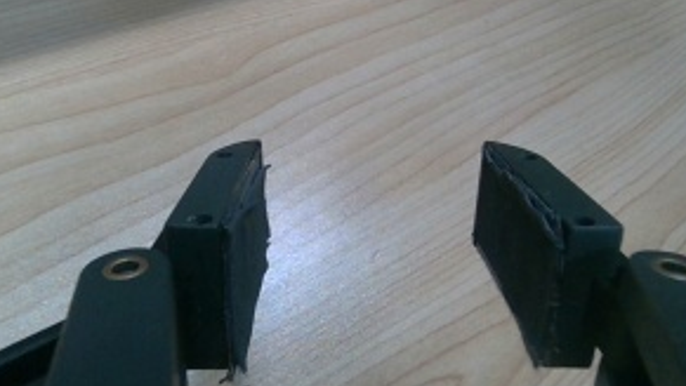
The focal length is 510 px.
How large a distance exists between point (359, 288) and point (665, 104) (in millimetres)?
176

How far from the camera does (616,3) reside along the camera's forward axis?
26.3 cm

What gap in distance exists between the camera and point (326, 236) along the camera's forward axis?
154mm

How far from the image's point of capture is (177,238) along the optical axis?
0.077 m

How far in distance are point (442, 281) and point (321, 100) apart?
0.075m

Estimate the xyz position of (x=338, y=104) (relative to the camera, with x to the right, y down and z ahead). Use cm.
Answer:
(-0.2, -3.1, 18.2)

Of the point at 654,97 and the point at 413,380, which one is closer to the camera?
the point at 413,380

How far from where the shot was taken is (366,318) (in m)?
0.144

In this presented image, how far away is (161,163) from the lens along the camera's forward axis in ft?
0.500

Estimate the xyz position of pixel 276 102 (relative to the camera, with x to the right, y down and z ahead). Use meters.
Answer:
(-0.023, -0.031, 0.175)

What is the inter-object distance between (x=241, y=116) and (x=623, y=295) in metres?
0.127

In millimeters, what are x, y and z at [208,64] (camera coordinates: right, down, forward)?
(-47, -45, 176)

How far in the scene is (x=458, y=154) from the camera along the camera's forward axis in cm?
18.4

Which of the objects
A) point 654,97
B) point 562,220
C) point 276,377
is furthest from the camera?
point 654,97

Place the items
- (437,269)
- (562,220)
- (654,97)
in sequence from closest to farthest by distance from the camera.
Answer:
(562,220) → (437,269) → (654,97)

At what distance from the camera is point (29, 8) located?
169 mm

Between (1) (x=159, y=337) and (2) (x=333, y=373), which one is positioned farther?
(2) (x=333, y=373)

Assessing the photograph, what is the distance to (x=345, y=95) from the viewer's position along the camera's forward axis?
0.606ft

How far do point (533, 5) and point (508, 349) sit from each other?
17.0 centimetres

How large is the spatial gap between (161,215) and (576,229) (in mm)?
110

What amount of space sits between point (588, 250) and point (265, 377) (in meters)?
0.086

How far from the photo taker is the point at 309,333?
5.44 inches

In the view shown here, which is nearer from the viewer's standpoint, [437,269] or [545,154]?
[437,269]
